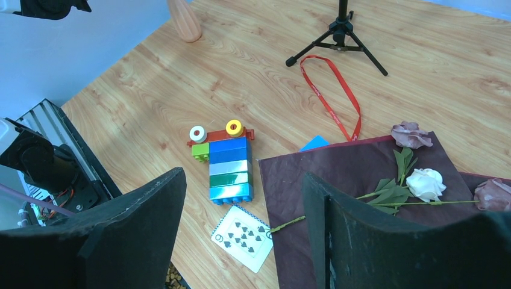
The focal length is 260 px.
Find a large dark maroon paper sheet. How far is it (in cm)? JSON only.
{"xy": [354, 164], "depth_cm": 38.7}
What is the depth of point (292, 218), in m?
0.376
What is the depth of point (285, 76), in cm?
53.0
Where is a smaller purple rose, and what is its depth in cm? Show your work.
Pixel: (407, 133)
Edge pixels: (391, 133), (427, 137)
Apparent size = √((427 - 391)² + (137 - 133)²) = 36 px
Physical size ≈ 5.2 cm
Depth = focal length · physical size / apparent size = 260 · 5.2 / 36 = 37.6 cm
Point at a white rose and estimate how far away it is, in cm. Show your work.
Pixel: (426, 186)
Edge pixels: (418, 198), (433, 170)
Apparent size = √((433 - 418)² + (198 - 170)²) = 32 px
Physical size ≈ 4.1 cm
Depth = focal length · physical size / apparent size = 260 · 4.1 / 32 = 33.3 cm
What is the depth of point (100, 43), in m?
0.703
